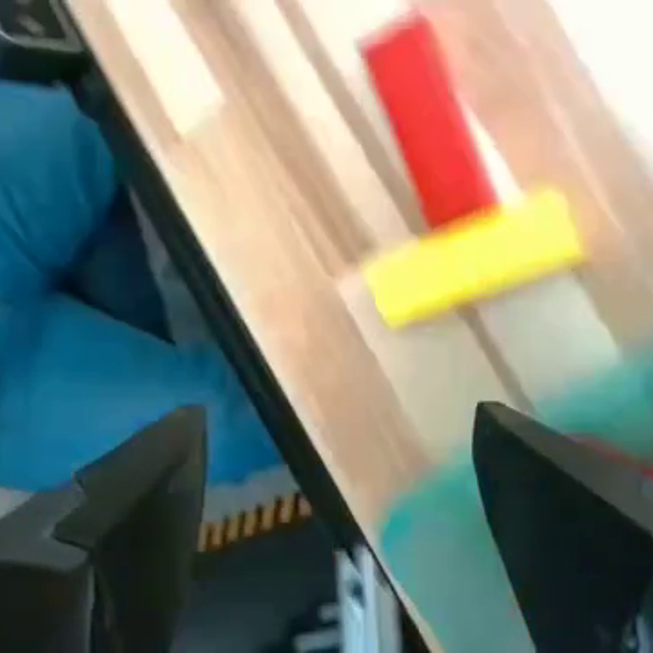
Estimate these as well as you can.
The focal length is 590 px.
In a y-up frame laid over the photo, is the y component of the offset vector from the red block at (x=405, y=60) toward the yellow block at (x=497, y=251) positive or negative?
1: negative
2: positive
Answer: 1
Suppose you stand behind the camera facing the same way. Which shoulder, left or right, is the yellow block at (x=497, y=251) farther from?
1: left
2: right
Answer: 1
